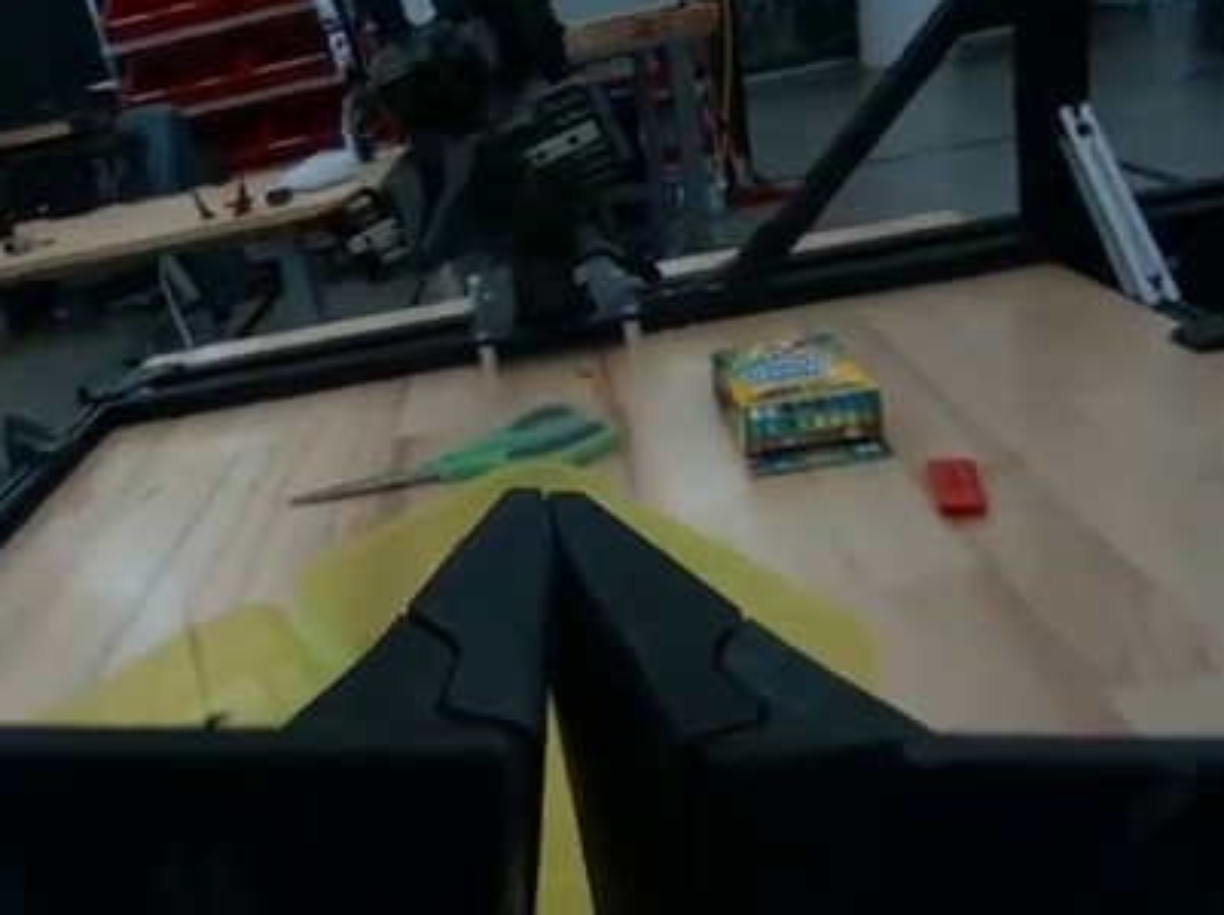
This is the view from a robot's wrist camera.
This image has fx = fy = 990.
<question>Horizontally, relative to the red eraser, is the green-handled scissors left or right in the picture?</question>
<answer>Left</answer>
<question>is a 10 centimeters opening between the fingers wide enough for the yellow-green crayon box at (801, 398)?</question>
<answer>Yes</answer>
<question>Given the green-handled scissors, is the yellow-green crayon box at (801, 398) left or right of it in the image?</question>
<answer>Right</answer>
